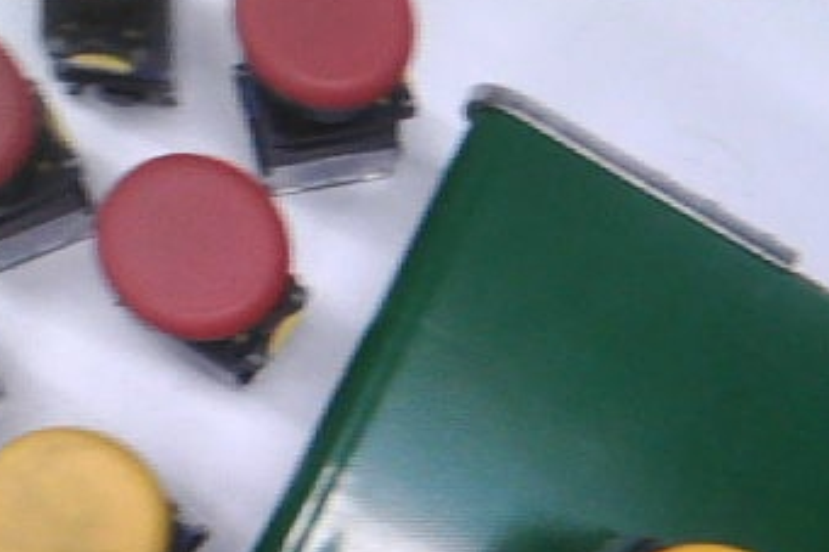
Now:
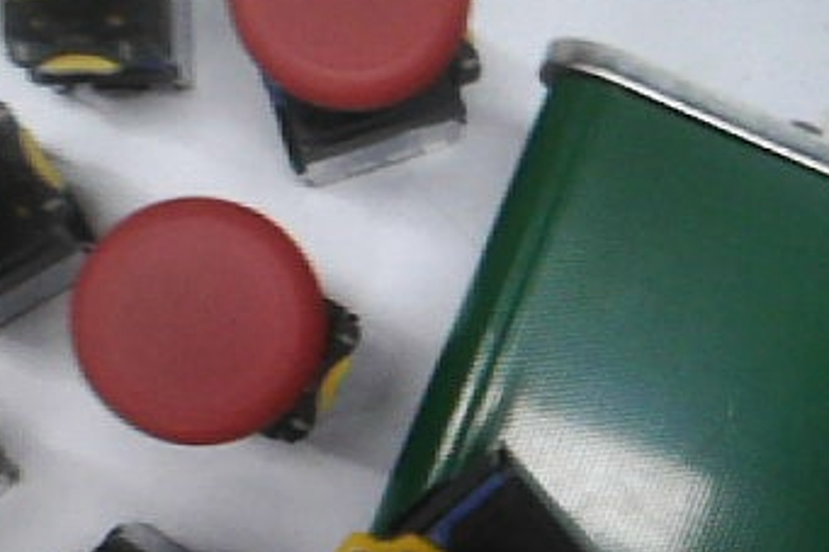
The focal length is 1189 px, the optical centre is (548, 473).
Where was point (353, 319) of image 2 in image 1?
[301, 289]
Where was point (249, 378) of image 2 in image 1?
[229, 291]
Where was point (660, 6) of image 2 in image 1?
[562, 95]
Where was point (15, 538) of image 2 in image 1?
out of view
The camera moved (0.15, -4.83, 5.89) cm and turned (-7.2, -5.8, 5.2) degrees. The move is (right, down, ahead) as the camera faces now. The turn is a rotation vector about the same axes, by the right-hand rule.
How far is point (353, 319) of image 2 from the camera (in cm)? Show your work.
In image 1: (301, 289)
Lens distortion: small
Without the rotation = (301, 289) rotated by (7.2, 5.8, -5.2) degrees = (397, 155)
Disparity in y = 155 − 319 = -164 px
Pixels from centre = 155 − 473 = -318 px
Depth = (focal length × move down − pixels from centre × move ahead) / disparity = (1189 × (-4.83) − (-318) × 5.89) / (-164) = (-5742.87 − (-1873.02)) / (-164) = -3869.85 / (-164) = 23.6 cm
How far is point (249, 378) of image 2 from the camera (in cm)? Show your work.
In image 1: (229, 291)
Lens distortion: small
Without the rotation = (229, 291) rotated by (7.2, 5.8, -5.2) degrees = (327, 165)
Disparity in y = 165 − 378 = -213 px
Pixels from centre = 165 − 473 = -308 px
Depth = (focal length × move down − pixels from centre × move ahead) / disparity = (1189 × (-4.83) − (-308) × 5.89) / (-213) = (-5742.87 − (-1814.12)) / (-213) = -3928.75 / (-213) = 18.4 cm
